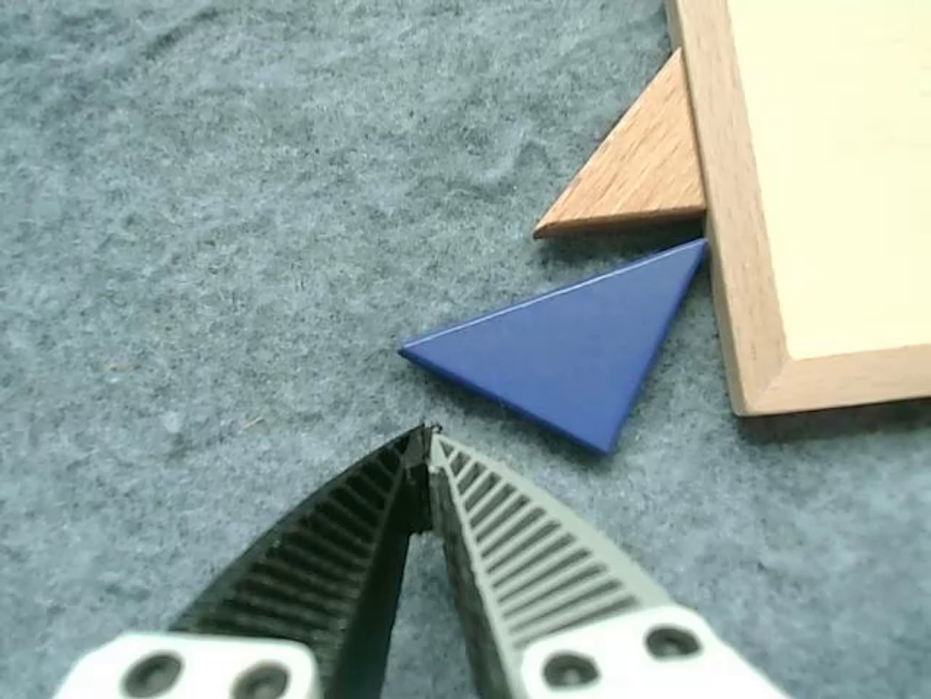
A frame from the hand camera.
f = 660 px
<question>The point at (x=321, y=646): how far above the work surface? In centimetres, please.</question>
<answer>6cm</answer>
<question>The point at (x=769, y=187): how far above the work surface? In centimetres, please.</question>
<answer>0cm</answer>
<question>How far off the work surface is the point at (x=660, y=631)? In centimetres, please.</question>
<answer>6cm</answer>
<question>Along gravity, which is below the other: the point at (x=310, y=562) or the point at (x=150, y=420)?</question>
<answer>The point at (x=150, y=420)</answer>
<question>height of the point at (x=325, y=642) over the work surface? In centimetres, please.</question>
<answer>6cm</answer>
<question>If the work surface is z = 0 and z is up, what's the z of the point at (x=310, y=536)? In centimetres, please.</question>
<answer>4cm</answer>
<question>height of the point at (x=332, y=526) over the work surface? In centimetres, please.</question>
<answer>4cm</answer>
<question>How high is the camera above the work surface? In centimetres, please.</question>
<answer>14cm</answer>
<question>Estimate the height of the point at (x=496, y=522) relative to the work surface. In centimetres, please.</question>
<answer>4cm</answer>
